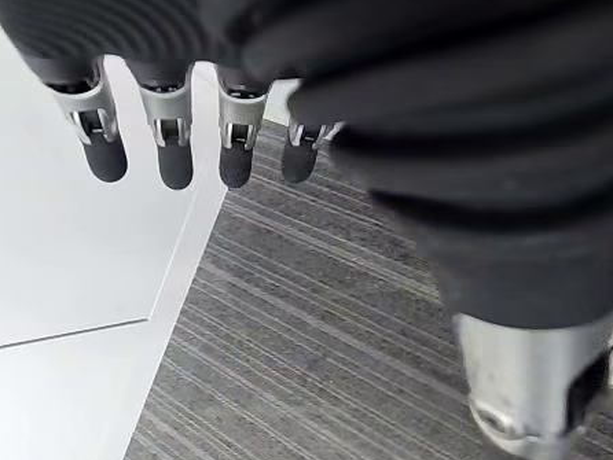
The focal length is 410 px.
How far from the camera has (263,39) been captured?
0.065m

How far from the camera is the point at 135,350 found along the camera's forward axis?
713mm

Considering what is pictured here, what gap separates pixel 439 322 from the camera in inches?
27.08

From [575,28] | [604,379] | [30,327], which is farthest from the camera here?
[30,327]

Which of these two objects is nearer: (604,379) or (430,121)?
(430,121)

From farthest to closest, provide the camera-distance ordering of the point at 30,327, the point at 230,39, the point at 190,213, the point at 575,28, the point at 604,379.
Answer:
the point at 190,213 → the point at 30,327 → the point at 604,379 → the point at 230,39 → the point at 575,28

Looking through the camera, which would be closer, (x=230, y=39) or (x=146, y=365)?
(x=230, y=39)

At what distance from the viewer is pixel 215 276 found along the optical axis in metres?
0.814

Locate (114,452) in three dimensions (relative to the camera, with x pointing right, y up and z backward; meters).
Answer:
(-0.384, -0.445, -0.807)

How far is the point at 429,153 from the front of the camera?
0.215 ft

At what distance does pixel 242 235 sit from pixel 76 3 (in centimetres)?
74.1

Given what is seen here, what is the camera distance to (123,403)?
2.469ft

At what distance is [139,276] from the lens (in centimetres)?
63.0

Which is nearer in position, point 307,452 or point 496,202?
point 496,202

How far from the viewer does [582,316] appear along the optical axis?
0.077 meters

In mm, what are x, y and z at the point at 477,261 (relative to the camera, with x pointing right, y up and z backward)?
(29, -5, -73)

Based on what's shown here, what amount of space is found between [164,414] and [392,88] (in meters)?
0.919

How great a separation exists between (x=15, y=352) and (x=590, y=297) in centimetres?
57.2

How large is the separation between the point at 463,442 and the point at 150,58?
0.732 metres

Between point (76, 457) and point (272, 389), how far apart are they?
350 millimetres

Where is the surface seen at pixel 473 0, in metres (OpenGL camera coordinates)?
(0.020, 0.027, -0.051)

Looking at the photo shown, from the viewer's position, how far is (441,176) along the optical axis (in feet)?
0.216

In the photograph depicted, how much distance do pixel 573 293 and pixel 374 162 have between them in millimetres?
39
